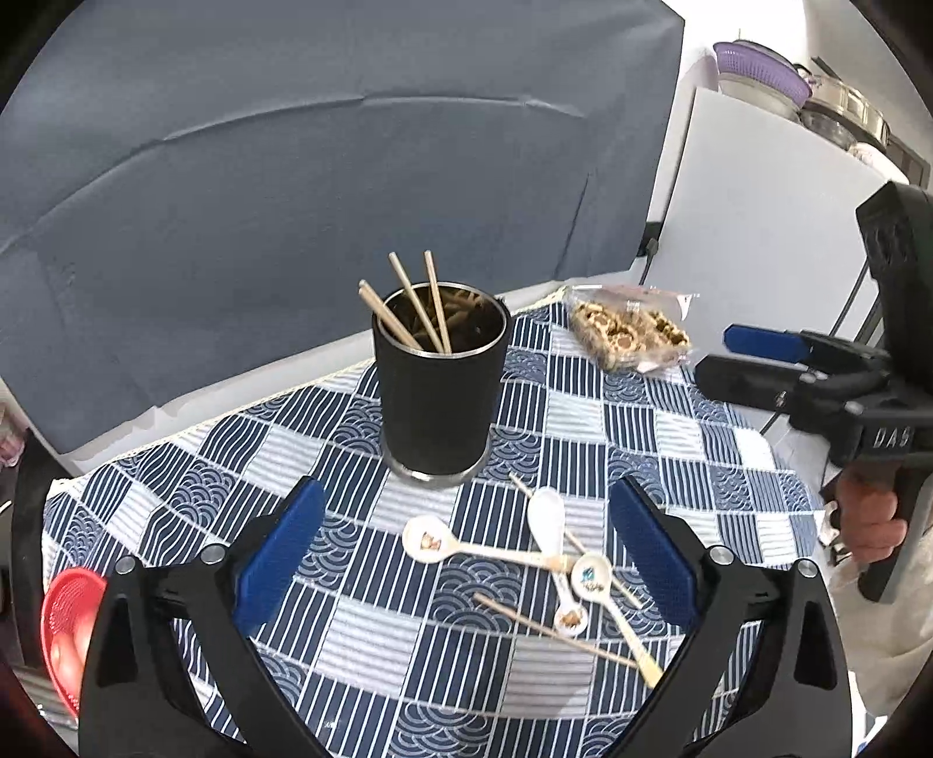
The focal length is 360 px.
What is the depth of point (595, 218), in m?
0.56
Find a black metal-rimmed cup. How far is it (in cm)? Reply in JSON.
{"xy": [438, 401], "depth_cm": 25.9}
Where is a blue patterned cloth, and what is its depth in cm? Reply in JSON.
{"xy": [380, 646], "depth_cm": 22.2}
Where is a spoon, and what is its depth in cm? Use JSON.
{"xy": [590, 575], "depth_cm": 27.4}
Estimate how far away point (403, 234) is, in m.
0.41
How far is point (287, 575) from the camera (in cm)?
7.9
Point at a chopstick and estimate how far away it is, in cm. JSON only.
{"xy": [481, 598], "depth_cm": 25.7}
